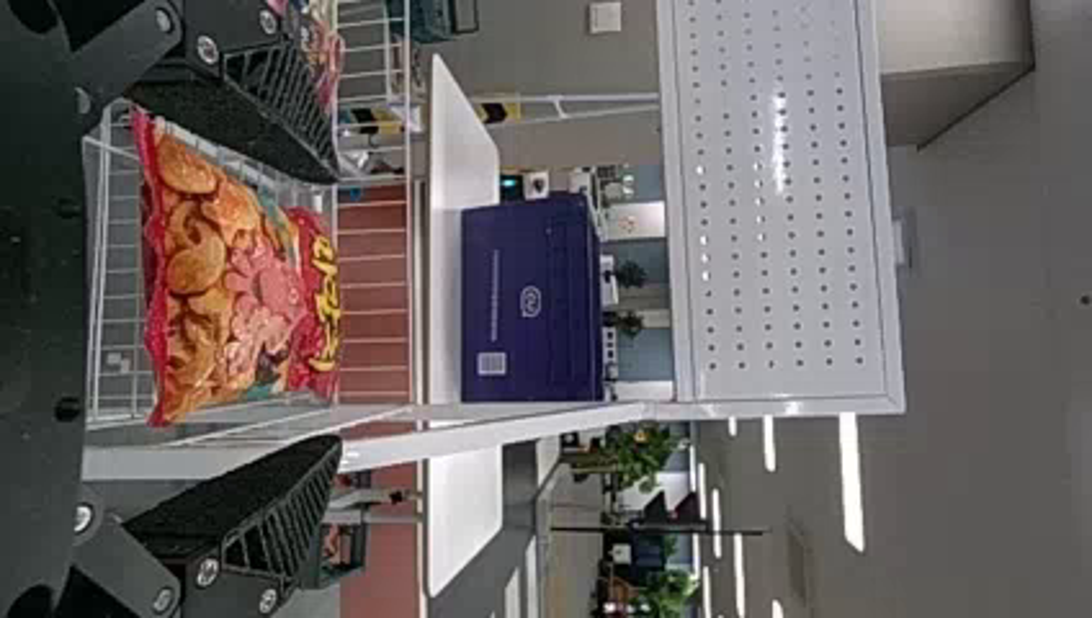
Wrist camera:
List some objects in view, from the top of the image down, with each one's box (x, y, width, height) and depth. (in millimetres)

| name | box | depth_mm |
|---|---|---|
| white pegboard panel | [659, 0, 245, 415] | 494 |
| red snack bag | [134, 113, 206, 312] | 348 |
| dark blue box | [461, 193, 142, 209] | 1368 |

